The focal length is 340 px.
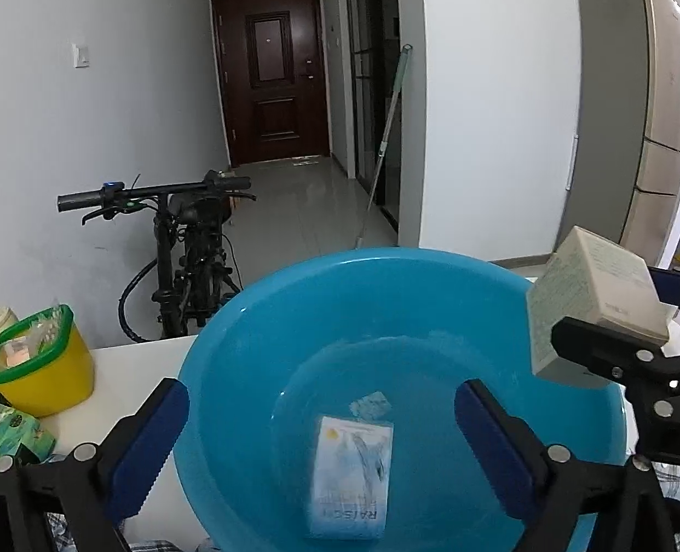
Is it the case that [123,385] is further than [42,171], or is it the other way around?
[42,171]

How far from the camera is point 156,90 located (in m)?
1.425

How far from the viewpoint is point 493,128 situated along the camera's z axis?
52.74 inches

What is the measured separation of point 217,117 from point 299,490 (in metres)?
3.660

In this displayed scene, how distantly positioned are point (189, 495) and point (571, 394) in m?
0.296

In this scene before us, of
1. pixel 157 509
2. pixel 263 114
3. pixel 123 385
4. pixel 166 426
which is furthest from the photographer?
pixel 263 114

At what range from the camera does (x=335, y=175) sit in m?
3.318

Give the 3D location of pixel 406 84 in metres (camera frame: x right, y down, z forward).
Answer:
(0.324, -0.904, 1.387)

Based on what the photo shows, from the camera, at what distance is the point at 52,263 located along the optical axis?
651mm

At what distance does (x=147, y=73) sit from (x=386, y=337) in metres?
1.749

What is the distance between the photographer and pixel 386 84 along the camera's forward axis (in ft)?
7.000

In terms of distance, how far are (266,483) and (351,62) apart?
10.303 feet

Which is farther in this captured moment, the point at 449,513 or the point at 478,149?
the point at 478,149

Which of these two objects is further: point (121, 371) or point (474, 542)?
point (121, 371)

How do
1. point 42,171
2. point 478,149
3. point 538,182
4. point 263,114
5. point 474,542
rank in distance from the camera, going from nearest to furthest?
point 474,542 < point 42,171 < point 478,149 < point 538,182 < point 263,114

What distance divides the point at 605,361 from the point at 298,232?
227.0 cm

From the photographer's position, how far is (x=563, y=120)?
1.334 metres

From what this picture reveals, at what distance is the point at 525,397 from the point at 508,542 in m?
0.151

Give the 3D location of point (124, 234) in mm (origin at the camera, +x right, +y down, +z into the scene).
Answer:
(-828, -165, 1100)

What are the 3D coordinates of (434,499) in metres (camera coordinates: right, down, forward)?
(0.080, 0.180, 0.222)

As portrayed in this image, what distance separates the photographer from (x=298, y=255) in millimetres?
2060

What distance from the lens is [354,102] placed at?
9.198ft

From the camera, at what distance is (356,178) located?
10.545 ft
